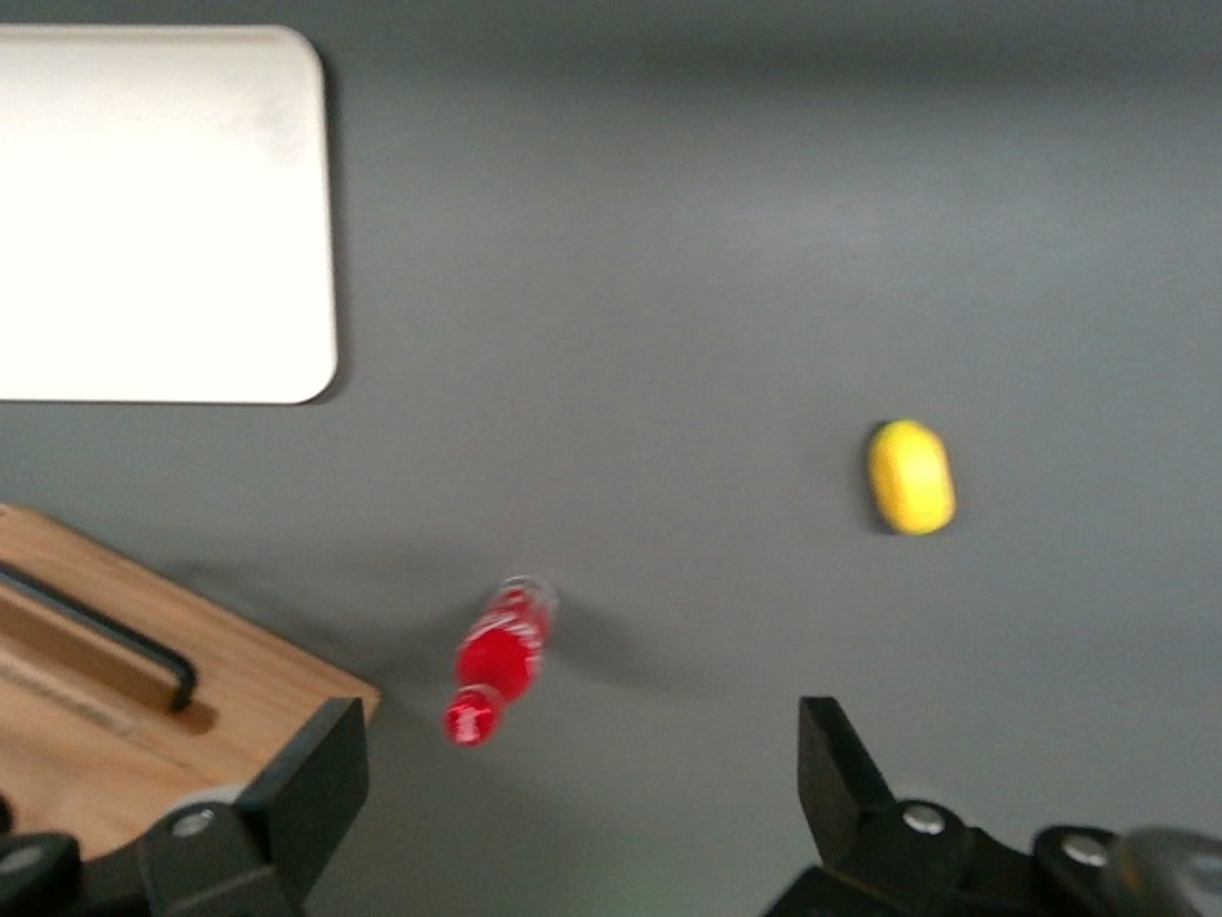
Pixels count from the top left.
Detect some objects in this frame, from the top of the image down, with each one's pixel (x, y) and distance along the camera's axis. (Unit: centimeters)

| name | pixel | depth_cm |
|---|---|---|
| white tray | [165, 224] | 54.9 |
| yellow lemon | [913, 490] | 51.8 |
| red soda bottle | [499, 660] | 46.3 |

